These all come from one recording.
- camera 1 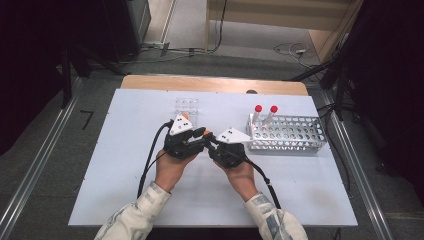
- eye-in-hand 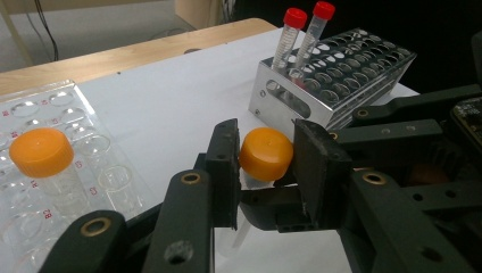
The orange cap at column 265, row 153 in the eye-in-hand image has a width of 20 mm.
